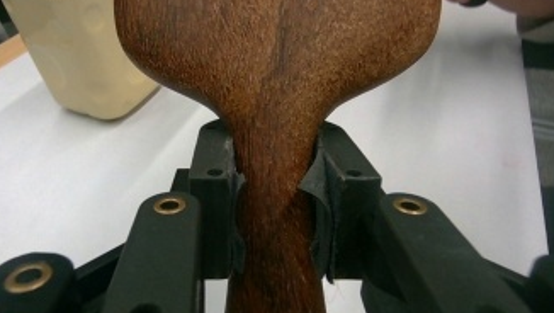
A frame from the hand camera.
Query: is pixel x=240, y=118 more distant from the lens than pixel x=546, y=26
(Y/N)
Result: N
Query: hey which is further back, pixel x=298, y=177 or pixel x=449, y=211
Result: pixel x=449, y=211
Query: Looking at this photo, what's the depth of the hairbrush at pixel x=277, y=55 (millimeters)? Leave out the unit.
Result: 95
Query: How far away from the viewer does pixel x=288, y=254 sit (millimeters)? Leave out the unit.
Result: 88
Query: Between the hairbrush at pixel x=277, y=55 and pixel x=201, y=53, how far is it (millimeters)? Leave out the unit.
Result: 20
Query: How far is pixel x=546, y=26 to pixel x=240, y=118 (millimeters)? Leave out the unit.
Result: 364
Query: If I'm looking through this camera, how far away is pixel x=423, y=17 (millimeters)? Leave out the unit.
Result: 98
